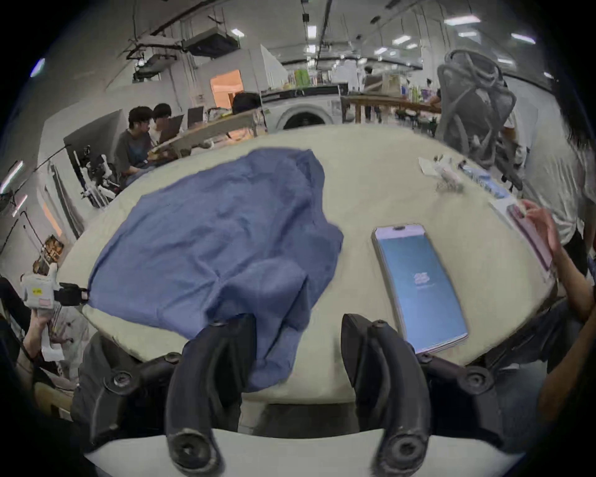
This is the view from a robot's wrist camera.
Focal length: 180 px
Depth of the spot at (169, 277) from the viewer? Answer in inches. 8 inches.
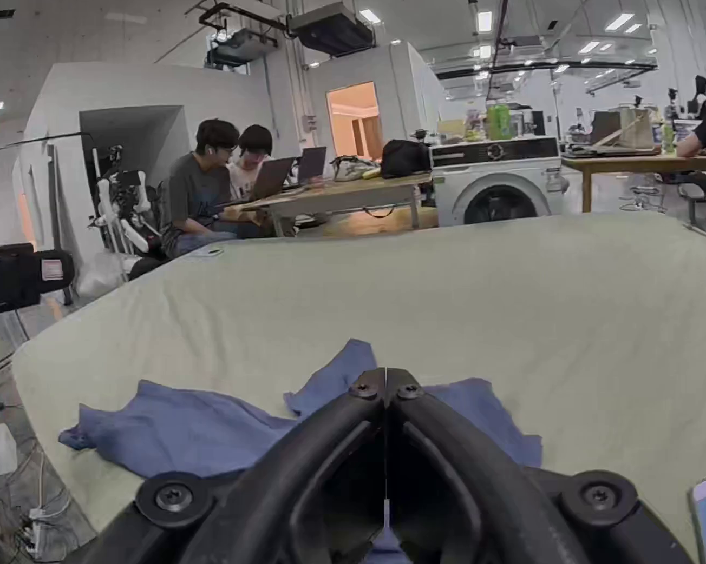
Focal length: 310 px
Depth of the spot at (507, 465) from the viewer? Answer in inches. 3 inches.
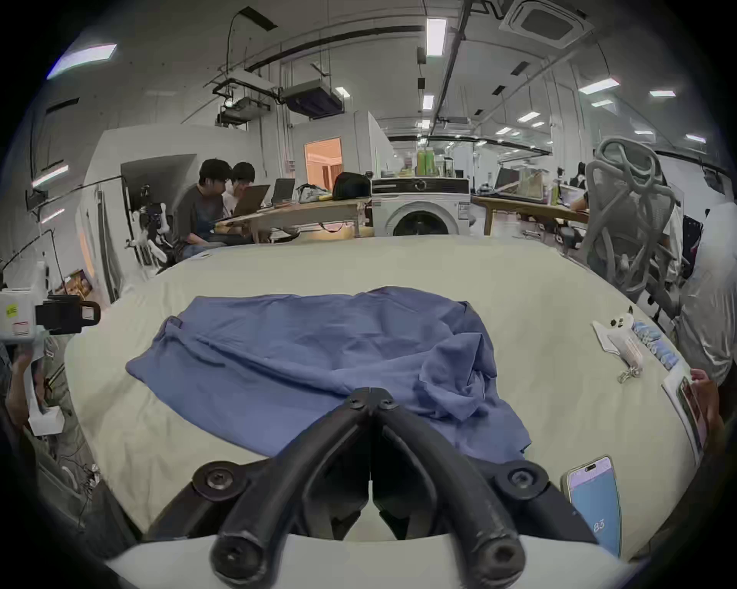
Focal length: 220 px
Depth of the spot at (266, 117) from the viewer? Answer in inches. 168 inches.
